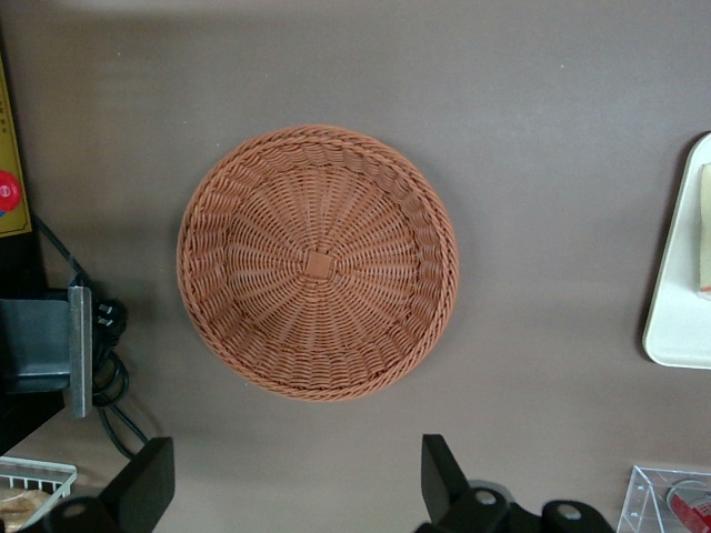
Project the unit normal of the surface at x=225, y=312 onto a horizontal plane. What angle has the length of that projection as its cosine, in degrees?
37

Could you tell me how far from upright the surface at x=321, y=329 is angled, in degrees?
85

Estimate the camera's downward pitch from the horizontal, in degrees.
76

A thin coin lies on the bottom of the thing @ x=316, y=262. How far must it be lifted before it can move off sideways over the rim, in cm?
4.4

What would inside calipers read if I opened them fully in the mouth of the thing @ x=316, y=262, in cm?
27.3

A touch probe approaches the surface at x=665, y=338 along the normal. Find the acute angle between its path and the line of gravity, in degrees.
0

